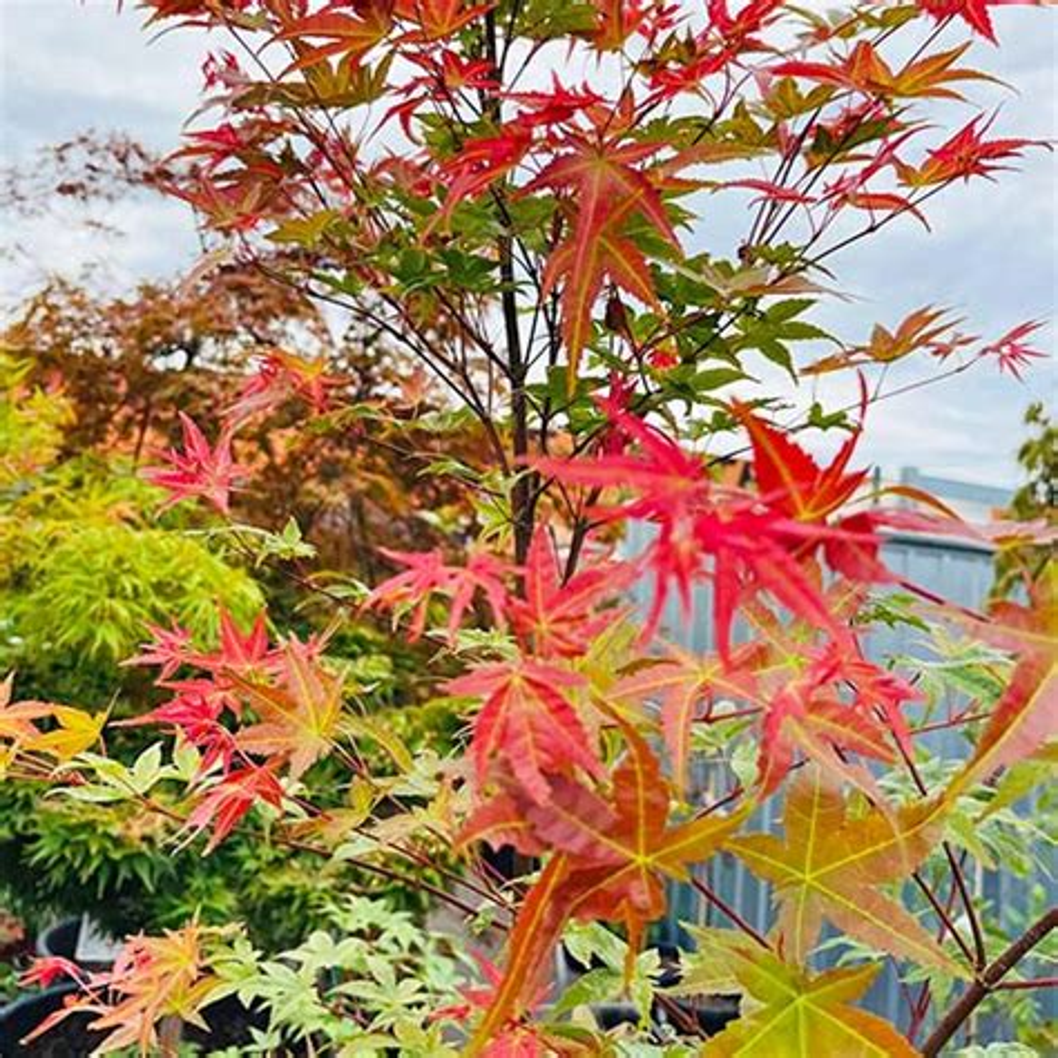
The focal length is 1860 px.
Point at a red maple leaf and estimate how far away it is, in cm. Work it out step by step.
Position in the image: (527, 722)
Edge pixels: (478, 666), (597, 775)
Span in the image = √((597 − 478)² + (775 − 666)²) = 161 px
Physical span ≈ 7.8 cm
Distance = focal length × physical span ÷ span in the image = 1860 × 7.8 ÷ 161 = 90.1 cm
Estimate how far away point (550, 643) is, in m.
0.92
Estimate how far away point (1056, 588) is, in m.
0.92
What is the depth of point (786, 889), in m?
1.00
